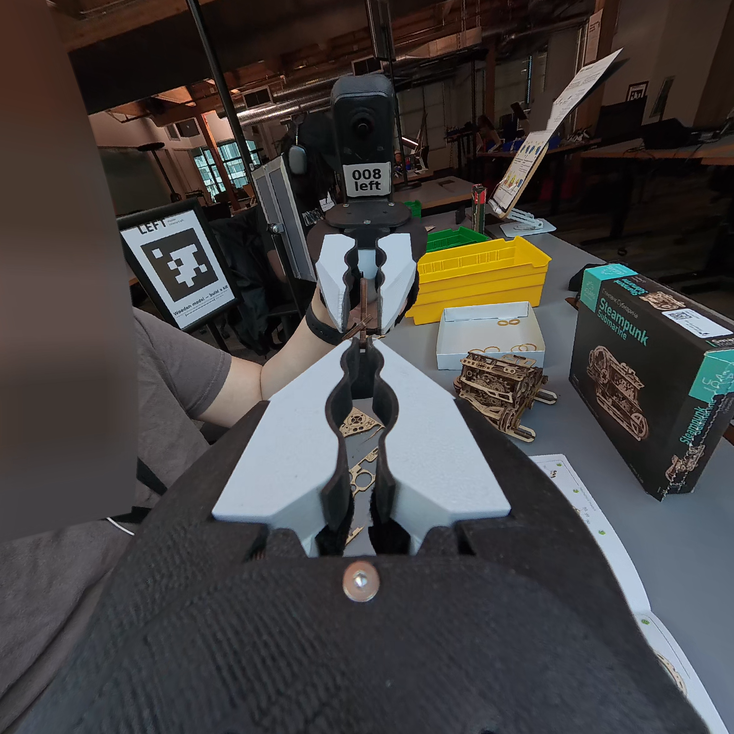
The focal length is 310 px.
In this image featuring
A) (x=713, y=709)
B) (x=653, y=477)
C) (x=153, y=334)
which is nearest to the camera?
(x=713, y=709)

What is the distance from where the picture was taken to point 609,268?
35.6 cm

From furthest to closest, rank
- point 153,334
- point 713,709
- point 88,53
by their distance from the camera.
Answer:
point 88,53 → point 153,334 → point 713,709

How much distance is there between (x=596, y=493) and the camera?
32.0 cm

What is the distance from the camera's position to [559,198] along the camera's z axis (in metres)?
3.71

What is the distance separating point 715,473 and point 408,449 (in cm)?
42.3

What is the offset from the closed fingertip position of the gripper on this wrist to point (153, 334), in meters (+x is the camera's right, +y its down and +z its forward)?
(-0.265, -0.028, 0.231)

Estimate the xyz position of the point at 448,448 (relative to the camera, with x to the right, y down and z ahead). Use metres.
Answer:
(0.021, 0.021, 0.079)

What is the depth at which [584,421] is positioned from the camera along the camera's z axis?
0.40 m

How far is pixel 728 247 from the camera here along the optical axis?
1.86 meters

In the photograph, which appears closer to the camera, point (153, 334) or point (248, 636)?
point (248, 636)

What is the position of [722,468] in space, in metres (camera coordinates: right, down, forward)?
(0.362, 0.103, 0.313)

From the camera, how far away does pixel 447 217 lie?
1.66 meters

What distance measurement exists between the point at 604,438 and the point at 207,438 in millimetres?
690

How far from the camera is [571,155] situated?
3.67 m

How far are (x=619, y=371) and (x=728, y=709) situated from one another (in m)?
0.25

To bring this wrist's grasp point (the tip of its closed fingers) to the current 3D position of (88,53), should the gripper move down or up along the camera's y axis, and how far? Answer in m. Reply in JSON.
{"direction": "up", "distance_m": 3.895}

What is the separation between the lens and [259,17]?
3768mm

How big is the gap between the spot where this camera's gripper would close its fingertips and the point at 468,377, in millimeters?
316

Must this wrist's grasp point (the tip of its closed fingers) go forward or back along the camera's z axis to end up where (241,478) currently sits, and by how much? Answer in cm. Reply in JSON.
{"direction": "back", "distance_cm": 8.2}

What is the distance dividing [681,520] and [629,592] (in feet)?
0.32

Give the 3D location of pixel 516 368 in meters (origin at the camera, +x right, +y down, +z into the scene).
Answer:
(0.189, 0.002, 0.391)

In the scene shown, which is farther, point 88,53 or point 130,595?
point 88,53

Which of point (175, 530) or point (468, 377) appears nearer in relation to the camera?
point (175, 530)

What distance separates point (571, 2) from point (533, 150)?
7.11m

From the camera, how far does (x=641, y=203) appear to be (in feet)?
11.28

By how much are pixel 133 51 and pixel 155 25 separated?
16.55 inches
